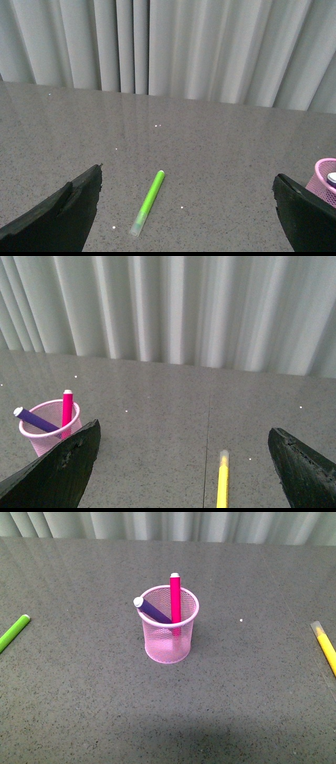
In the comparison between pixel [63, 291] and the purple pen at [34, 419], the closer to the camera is the purple pen at [34, 419].
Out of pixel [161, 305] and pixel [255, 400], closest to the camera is pixel [255, 400].
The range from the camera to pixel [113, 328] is 69.3 centimetres.
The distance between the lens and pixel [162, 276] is 60.8 centimetres.
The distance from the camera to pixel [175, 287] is 59.1 centimetres.
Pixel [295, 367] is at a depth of 63.2 centimetres.
